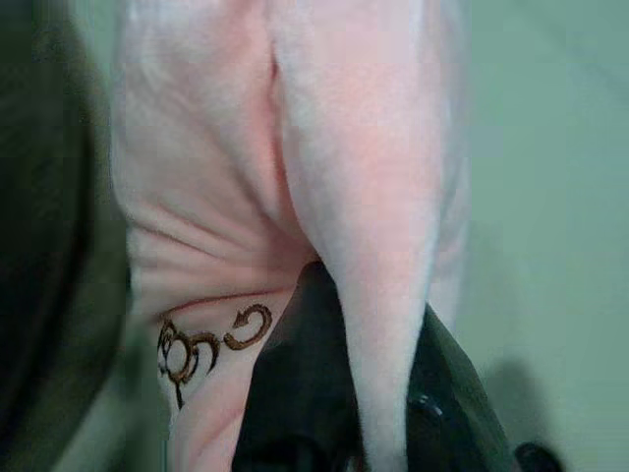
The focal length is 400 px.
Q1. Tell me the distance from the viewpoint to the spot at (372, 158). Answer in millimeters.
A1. 64 mm

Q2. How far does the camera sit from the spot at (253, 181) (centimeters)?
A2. 9.2 cm

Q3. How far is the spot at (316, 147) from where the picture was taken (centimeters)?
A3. 7.0 cm

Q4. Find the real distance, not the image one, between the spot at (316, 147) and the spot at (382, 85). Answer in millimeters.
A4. 16 mm

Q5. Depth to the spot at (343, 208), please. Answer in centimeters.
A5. 6.3 cm

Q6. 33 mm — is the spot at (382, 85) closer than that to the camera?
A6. no

